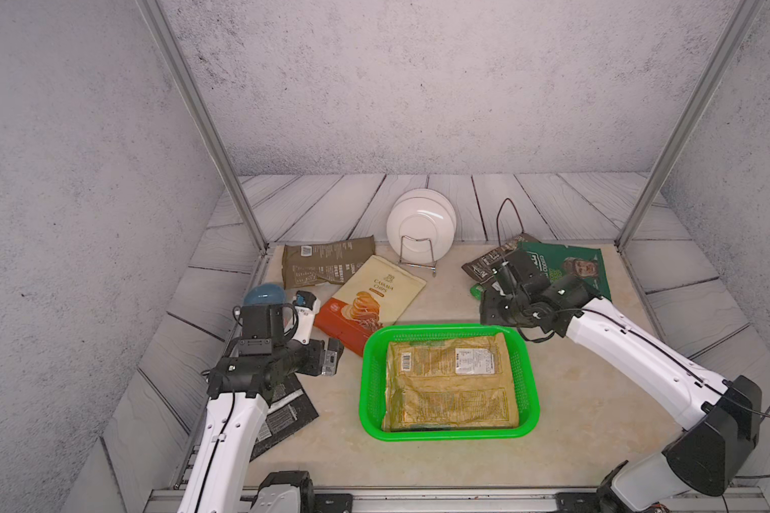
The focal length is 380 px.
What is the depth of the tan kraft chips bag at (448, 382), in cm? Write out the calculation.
Endpoints: (384, 384), (513, 380)
True size ≈ 29.8 cm
Size in the image = sqrt((513 - 384)^2 + (384 - 380)^2) = 129 px
Distance = focal length * true size / size in the image = 380 * 29.8 / 129 = 87.8 cm
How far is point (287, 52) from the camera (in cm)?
84.5
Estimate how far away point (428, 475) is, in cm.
79.8
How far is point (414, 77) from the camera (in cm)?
88.6
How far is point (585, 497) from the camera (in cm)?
76.2
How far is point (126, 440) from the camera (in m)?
0.69
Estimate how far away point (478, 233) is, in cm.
123.8
